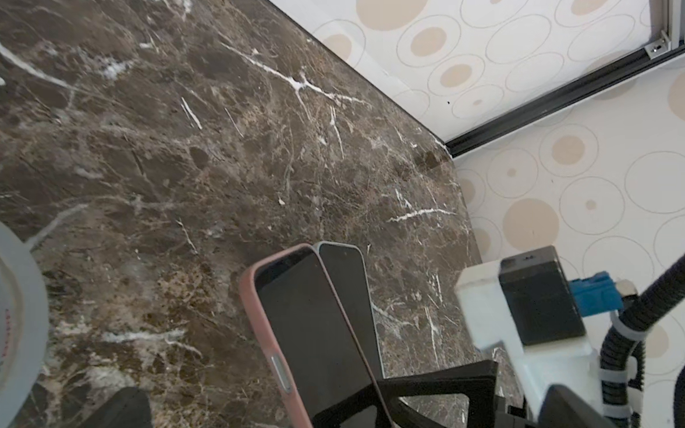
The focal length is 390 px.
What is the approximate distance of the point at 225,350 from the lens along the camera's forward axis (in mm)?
266

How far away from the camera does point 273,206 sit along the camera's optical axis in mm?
345

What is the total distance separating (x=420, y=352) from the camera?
47.0 centimetres

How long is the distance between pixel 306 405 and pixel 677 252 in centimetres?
73.0

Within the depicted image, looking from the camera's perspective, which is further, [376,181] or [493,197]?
[493,197]

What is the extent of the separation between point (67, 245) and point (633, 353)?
10.77 inches

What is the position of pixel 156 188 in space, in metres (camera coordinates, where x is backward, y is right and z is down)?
(-0.260, -0.124, -0.016)

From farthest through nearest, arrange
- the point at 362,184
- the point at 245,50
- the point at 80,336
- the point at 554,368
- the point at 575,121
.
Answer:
the point at 575,121 > the point at 362,184 > the point at 245,50 > the point at 80,336 > the point at 554,368

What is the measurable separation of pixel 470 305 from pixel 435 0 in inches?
19.44

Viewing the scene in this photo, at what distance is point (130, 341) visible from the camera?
220 mm

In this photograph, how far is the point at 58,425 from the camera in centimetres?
18.5

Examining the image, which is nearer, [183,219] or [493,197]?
[183,219]

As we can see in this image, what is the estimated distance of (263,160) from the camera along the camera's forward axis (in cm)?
35.2

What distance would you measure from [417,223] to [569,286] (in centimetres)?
42.4

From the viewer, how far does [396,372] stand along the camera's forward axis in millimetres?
418

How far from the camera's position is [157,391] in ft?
0.736

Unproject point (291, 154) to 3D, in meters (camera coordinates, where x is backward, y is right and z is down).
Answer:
(-0.389, -0.051, -0.057)

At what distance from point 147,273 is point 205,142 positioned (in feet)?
0.359

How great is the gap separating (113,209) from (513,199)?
30.53 inches

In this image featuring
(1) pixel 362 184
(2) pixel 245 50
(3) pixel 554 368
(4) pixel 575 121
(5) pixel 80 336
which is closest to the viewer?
(3) pixel 554 368

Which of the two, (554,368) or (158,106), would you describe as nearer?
(554,368)

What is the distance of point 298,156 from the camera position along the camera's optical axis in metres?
0.398

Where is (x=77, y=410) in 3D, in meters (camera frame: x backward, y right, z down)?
(-0.193, -0.127, 0.087)
